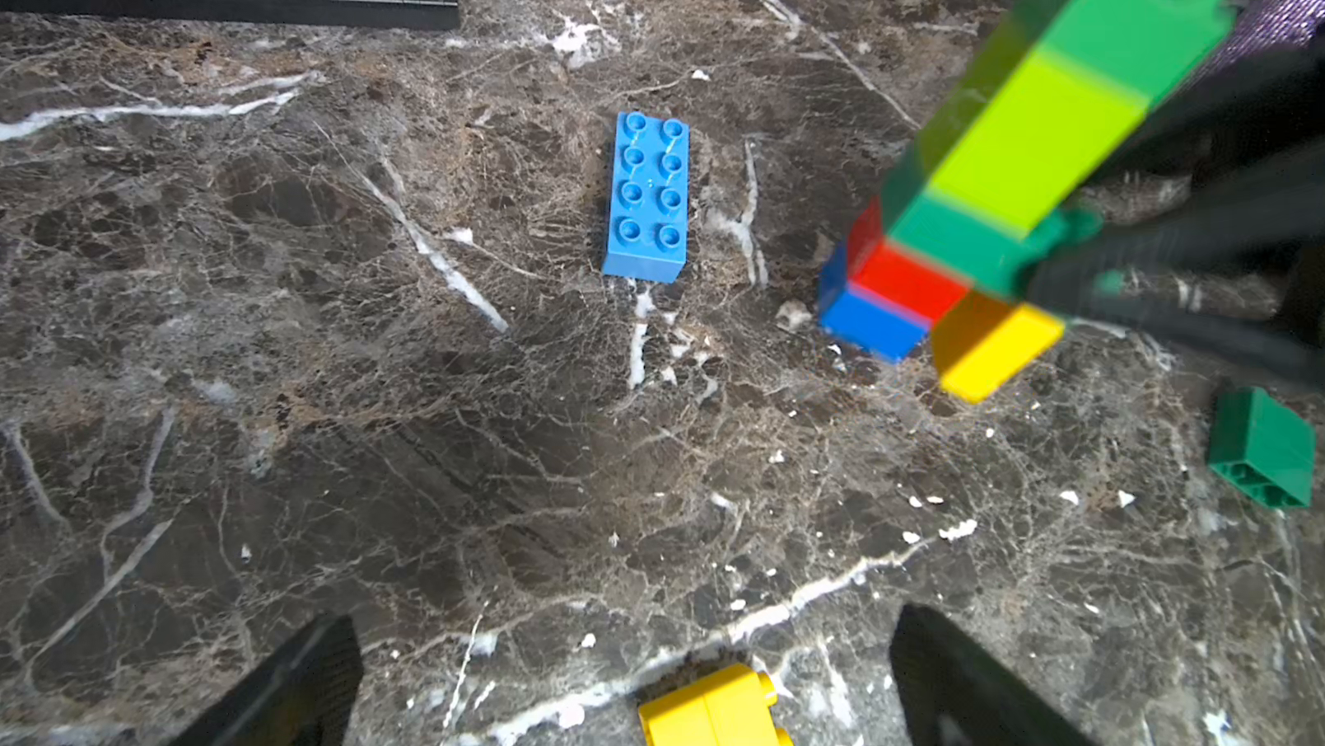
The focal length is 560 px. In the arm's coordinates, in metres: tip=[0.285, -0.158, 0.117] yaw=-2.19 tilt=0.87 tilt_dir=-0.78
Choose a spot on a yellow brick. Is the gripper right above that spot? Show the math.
Yellow brick: at (990, 335)
Going straight down, the gripper lands at: (560, 598)
Offset right in the picture ≈ 0.136 m
Offset up in the picture ≈ 0.076 m
Picture right, in the arm's axes = (cos(yaw), sin(yaw)) = (cos(-2.19), sin(-2.19)) = (-0.580, -0.814)
Picture up, in the arm's axes = (-sin(yaw), cos(yaw)) = (0.814, -0.580)
Move = offset right × picture right + offset up × picture up = 0.136 × (-0.580, -0.814) + 0.076 × (0.814, -0.580) = (-0.017, -0.155) m
New position = tip + move = (0.285, -0.158) + (-0.017, -0.155) = (0.268, -0.313) m
Length of the move = √((-0.017)² + (-0.155)²) = 0.156 m
Lined up (within 0.02 m)? 0.156 ≥ 0.02, so no
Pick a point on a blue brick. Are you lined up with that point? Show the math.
Blue brick: at (650, 194)
Going straight down, the gripper lands at: (560, 598)
Offset right in the picture ≈ 0.029 m
Offset up in the picture ≈ 0.141 m
Picture right, in the arm's axes = (cos(yaw), sin(yaw)) = (cos(-2.19), sin(-2.19)) = (-0.580, -0.814)
Picture up, in the arm's axes = (-sin(yaw), cos(yaw)) = (0.814, -0.580)
Move = offset right × picture right + offset up × picture up = 0.029 × (-0.580, -0.814) + 0.141 × (0.814, -0.580) = (0.098, -0.105) m
New position = tip + move = (0.285, -0.158) + (0.098, -0.105) = (0.383, -0.263) m
Length of the move = √(0.098² + (-0.105)²) = 0.144 m
Lined up (within 0.02 m)? 0.144 ≥ 0.02, so no
